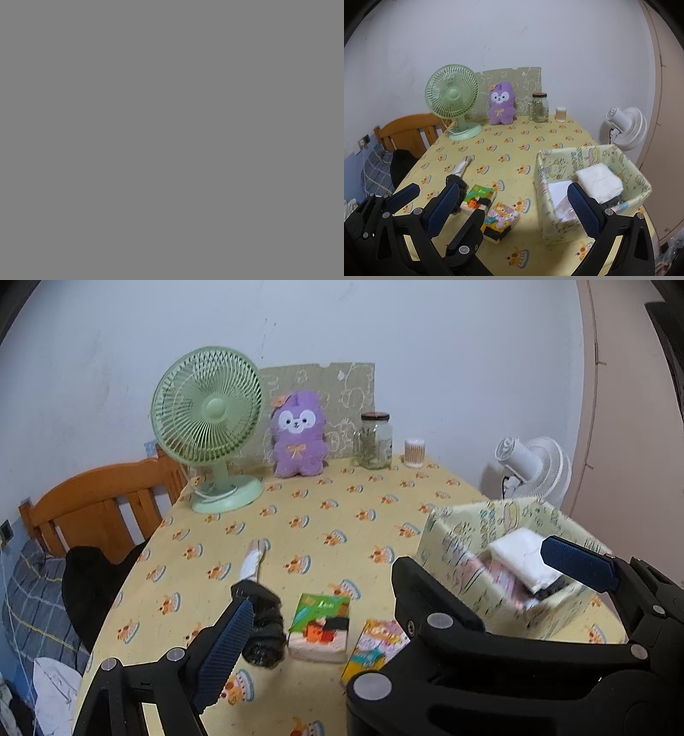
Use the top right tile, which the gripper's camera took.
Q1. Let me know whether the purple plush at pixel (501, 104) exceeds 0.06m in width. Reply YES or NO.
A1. YES

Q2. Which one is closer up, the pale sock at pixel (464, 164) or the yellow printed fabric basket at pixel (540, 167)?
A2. the yellow printed fabric basket

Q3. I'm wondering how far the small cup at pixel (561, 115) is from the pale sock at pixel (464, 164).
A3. roughly 50cm

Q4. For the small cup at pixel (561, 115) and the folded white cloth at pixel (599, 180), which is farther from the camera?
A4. the small cup

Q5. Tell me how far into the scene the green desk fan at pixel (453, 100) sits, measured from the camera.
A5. roughly 42cm

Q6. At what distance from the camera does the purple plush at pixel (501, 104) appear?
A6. roughly 61cm

